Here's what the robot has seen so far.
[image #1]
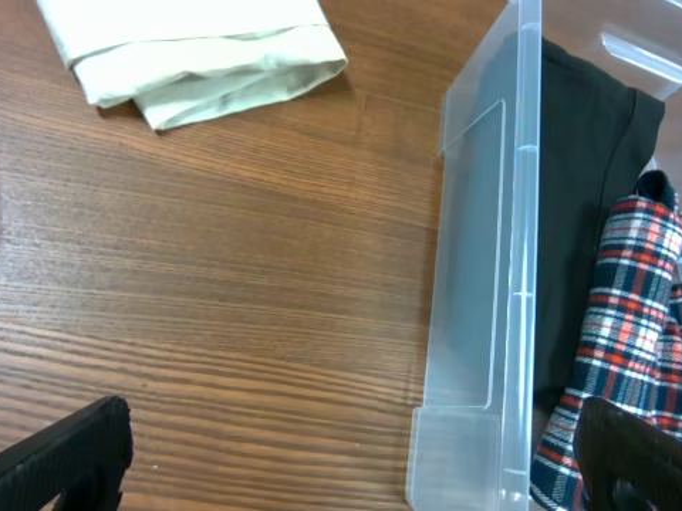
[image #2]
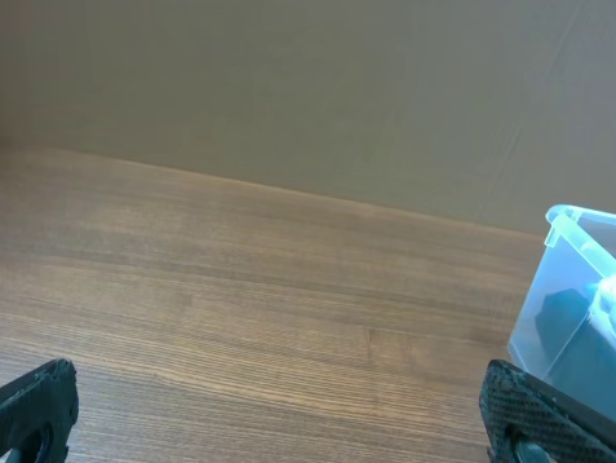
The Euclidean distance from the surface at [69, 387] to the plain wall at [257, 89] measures 51.4 cm.
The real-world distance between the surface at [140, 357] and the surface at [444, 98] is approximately 47.2 cm.
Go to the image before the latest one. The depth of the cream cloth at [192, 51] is 29.9 cm.
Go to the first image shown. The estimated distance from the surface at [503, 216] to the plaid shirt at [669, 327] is 19.4 cm.
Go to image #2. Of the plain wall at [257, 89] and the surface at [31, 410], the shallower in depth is the surface at [31, 410].
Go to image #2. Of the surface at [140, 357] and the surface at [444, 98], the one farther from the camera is the surface at [444, 98].
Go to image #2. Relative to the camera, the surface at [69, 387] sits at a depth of 9.0 cm.
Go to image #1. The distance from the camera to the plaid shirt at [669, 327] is 33.4 cm.
